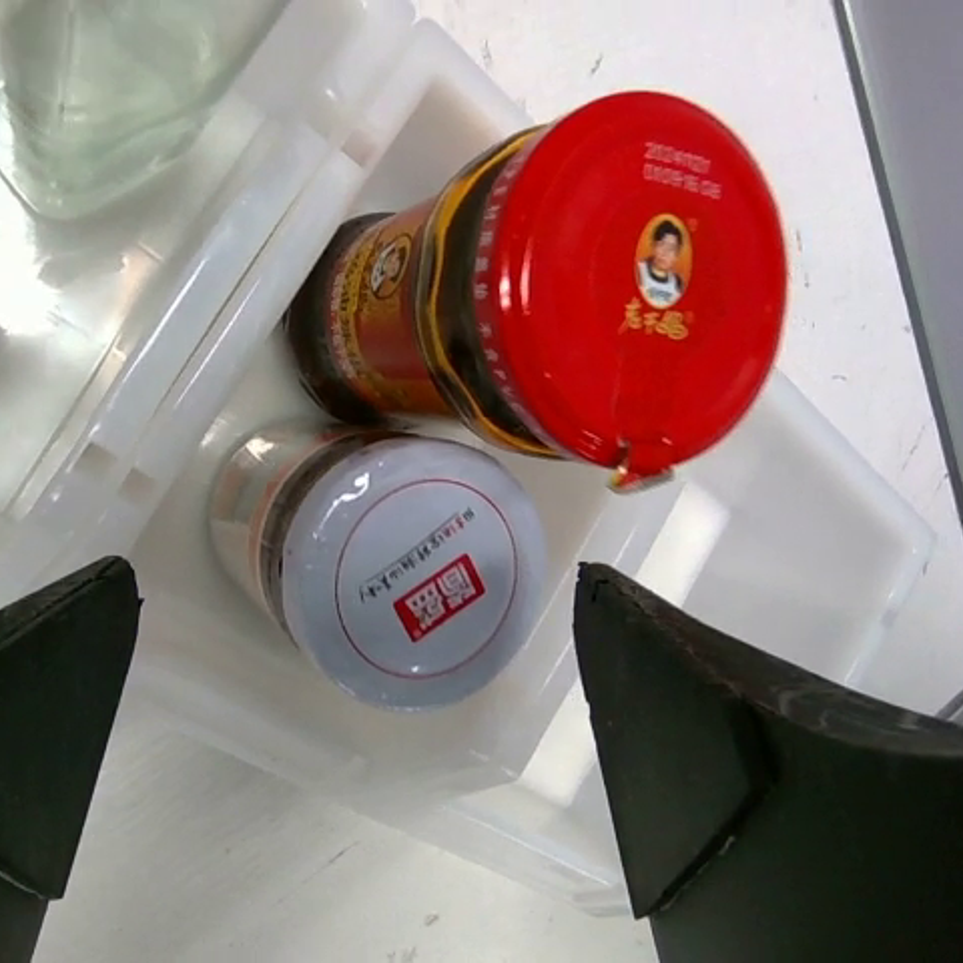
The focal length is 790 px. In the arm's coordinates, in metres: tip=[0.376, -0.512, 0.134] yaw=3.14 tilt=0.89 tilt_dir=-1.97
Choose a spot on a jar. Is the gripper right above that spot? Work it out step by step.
Jar: at (392, 550)
Spot straight below the gripper: (326, 566)
Error right in the picture ≈ 0.014 m
Error up in the picture ≈ 0.003 m
Picture right, in the arm's axes = (cos(yaw), sin(yaw)) = (cos(3.14), sin(3.14)) = (-1.000, 0.002)
Picture up, in the arm's axes = (-sin(yaw), cos(yaw)) = (-0.002, -1.000)
Move = error right × picture right + error up × picture up = 0.014 × (-1.000, 0.002) + 0.003 × (-0.002, -1.000) = (-0.014, -0.003) m
Goal = tip + move = (0.376, -0.512) + (-0.014, -0.003) = (0.362, -0.515) m
Length of the move = √((-0.014)² + (-0.003)²) = 0.014 m
Lined up (within 0.02 m)? 0.014 < 0.02, so yes
